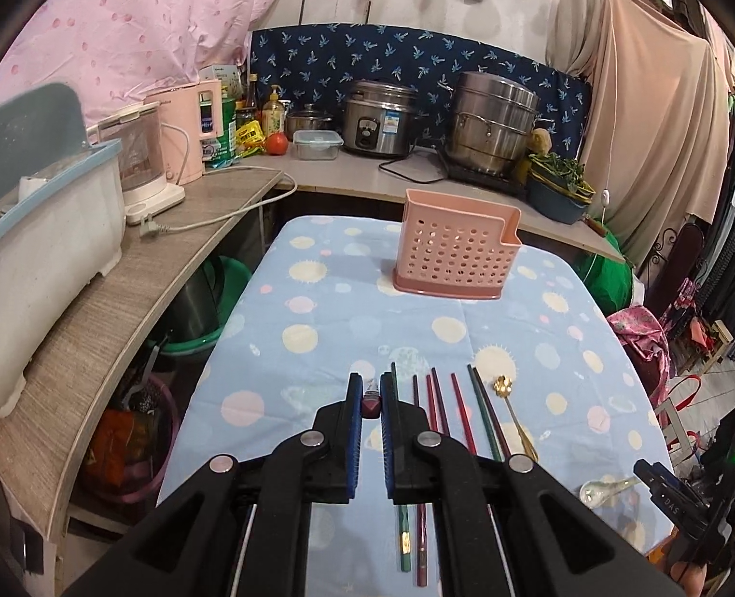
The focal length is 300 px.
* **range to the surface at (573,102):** 806 millimetres
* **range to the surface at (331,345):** 366 millimetres
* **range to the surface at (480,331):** 407 millimetres
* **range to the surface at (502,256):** 416 millimetres
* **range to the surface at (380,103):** 778 millimetres
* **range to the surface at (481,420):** 301 millimetres
